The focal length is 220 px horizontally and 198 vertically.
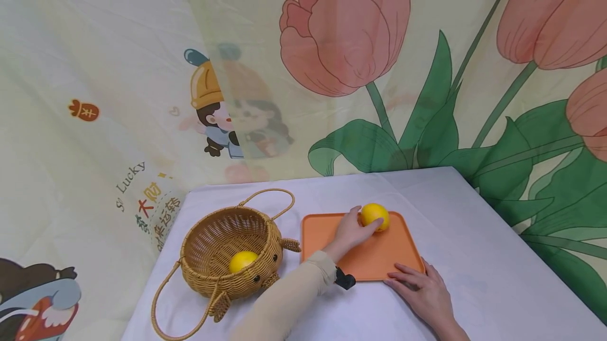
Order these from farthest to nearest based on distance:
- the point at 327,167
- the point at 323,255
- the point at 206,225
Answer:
the point at 327,167
the point at 206,225
the point at 323,255

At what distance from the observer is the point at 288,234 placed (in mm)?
658

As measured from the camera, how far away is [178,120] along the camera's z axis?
0.623 metres

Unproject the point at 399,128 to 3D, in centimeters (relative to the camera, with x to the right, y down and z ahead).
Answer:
(30.3, -15.1, 71.7)

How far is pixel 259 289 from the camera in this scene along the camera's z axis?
0.489m

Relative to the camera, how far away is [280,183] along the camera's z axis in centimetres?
82.8

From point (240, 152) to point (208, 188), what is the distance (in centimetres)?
22.2

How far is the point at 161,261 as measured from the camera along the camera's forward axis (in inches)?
24.33

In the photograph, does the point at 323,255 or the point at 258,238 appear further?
the point at 258,238

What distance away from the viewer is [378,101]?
622mm

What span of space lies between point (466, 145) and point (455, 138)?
0.044 meters

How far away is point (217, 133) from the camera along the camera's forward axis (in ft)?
2.183

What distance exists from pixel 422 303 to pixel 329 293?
0.200m

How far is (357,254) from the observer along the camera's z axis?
0.606 meters

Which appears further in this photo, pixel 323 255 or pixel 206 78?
pixel 206 78

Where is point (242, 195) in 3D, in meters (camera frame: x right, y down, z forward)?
(-0.207, 0.093, 0.745)

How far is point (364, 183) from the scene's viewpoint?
821mm

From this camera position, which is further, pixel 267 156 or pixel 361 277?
pixel 267 156

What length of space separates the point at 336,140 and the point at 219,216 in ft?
1.386

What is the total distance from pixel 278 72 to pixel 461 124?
1.976 ft

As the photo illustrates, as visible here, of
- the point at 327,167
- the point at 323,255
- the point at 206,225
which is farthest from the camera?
the point at 327,167

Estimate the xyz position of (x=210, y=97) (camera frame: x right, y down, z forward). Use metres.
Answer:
(-0.246, -0.212, 0.580)

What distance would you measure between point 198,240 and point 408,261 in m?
0.543
